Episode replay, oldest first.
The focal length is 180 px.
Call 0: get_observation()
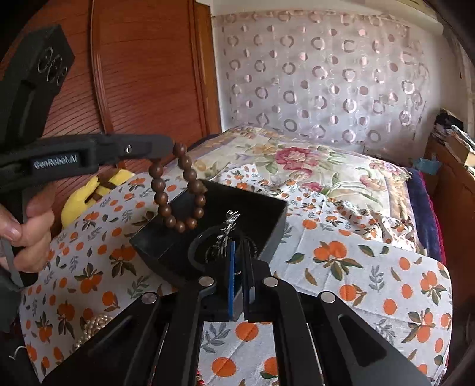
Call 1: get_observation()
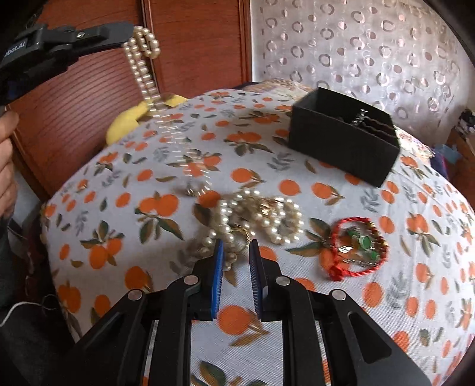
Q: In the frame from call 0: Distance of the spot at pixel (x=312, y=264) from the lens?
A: 19 centimeters
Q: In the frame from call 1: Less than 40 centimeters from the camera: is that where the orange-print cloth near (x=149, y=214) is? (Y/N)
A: Y
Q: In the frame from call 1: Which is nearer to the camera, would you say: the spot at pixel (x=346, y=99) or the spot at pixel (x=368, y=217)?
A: the spot at pixel (x=368, y=217)
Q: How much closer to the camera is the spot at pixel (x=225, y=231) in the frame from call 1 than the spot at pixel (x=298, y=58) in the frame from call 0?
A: 121 centimeters
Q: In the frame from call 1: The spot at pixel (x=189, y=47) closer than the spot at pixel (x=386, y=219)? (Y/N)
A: N
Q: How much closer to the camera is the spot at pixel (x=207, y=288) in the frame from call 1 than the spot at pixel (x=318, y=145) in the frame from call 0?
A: 106 centimeters
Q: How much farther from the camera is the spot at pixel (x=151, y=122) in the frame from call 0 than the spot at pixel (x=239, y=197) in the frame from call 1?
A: 73 centimeters
